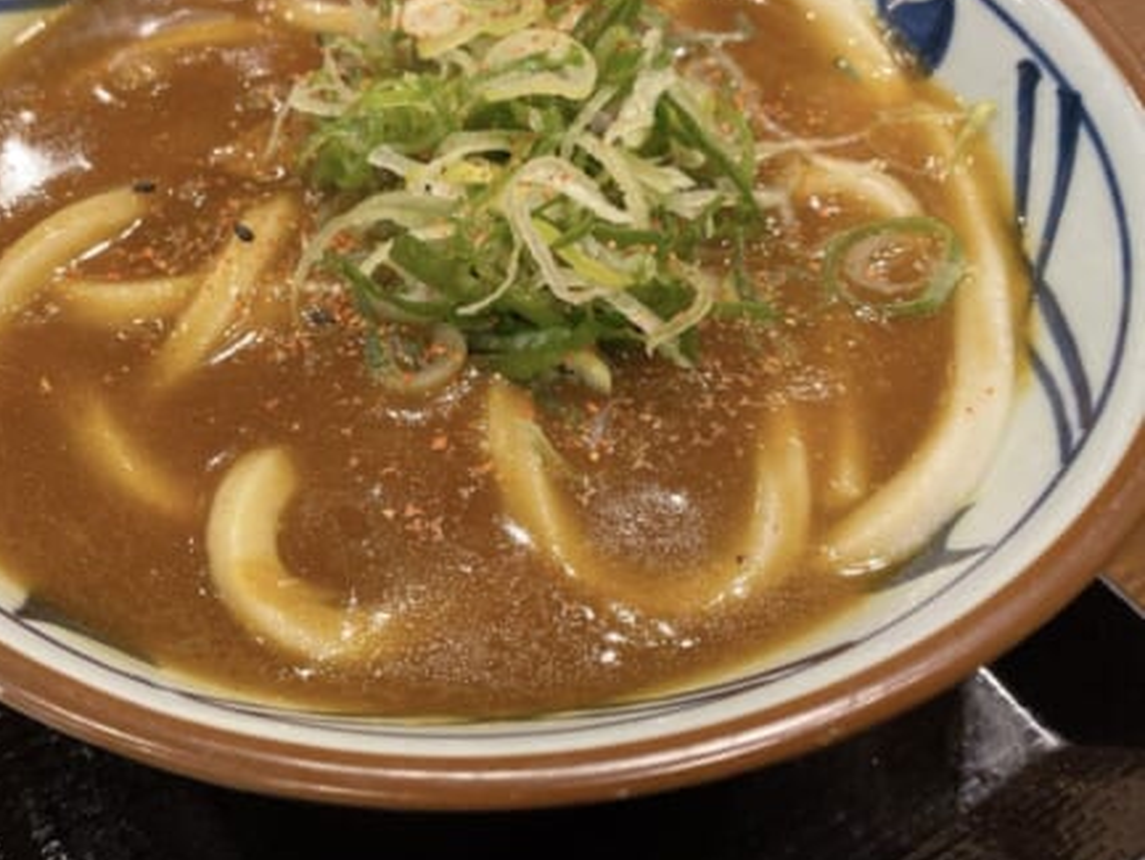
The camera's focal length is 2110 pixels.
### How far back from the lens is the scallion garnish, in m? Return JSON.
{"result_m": 0.288}

